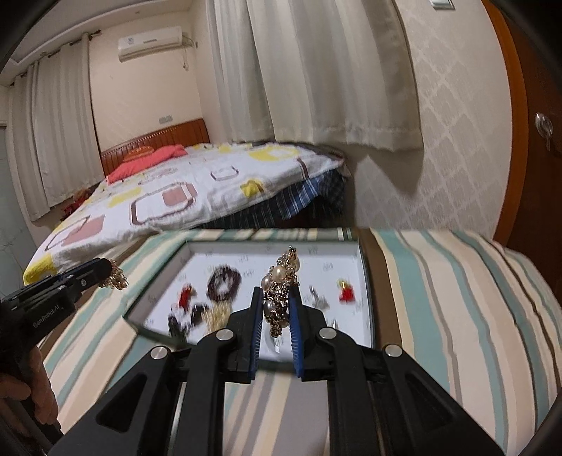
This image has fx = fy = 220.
The surface at [429, 121] and the surface at [189, 135]: which of them is farther from the lens?
=> surface at [189, 135]
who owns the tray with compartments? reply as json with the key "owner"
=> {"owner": "can't tell from the photo"}
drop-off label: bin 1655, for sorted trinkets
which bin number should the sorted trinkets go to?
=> the sorted trinkets should go to bin 1655.
How far off is the red trinket seen at [185, 294] from the surface at [406, 332], in cm? Just the number.
=> 31.6
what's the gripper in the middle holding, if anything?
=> a shiny gold-coloured trinket
Compute the depth of the surface at [406, 332] in camera coordinates. Report lengths in cm. Just the number.
=> 20.6
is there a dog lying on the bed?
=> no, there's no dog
Say how much deeper the surface at [345, 133] sits than the red trinket seen at [185, 294]. Report lengths in cm. Just the number.
=> 47.5
